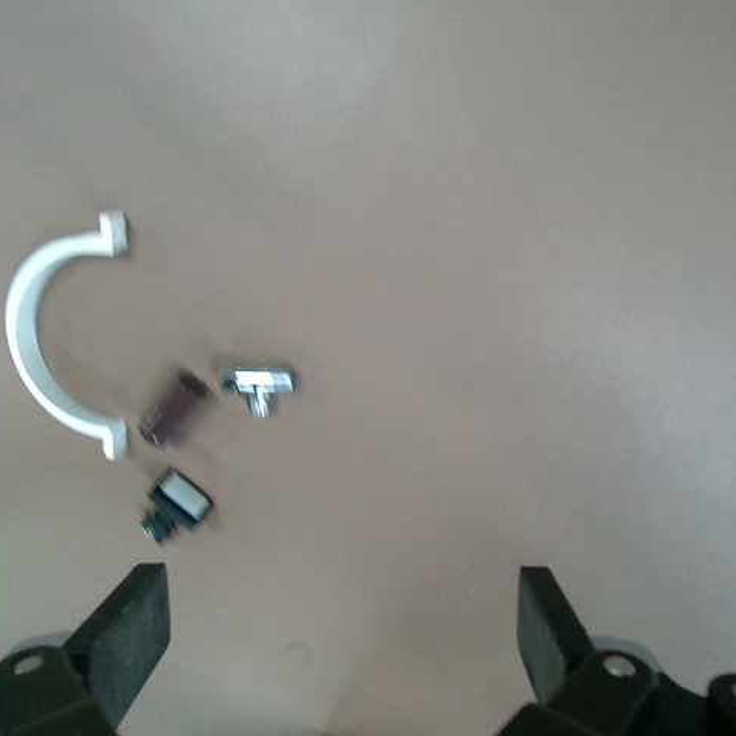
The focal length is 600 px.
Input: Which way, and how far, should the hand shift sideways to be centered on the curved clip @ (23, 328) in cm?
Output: 28.5 left
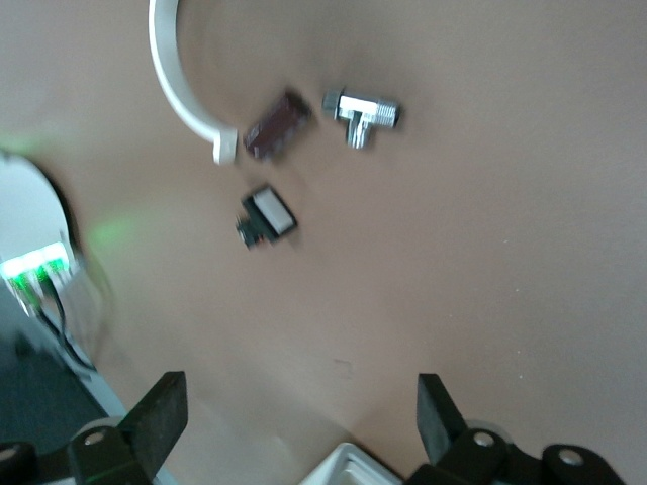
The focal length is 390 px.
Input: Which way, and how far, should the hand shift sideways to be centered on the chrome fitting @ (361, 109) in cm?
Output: 3.6 right
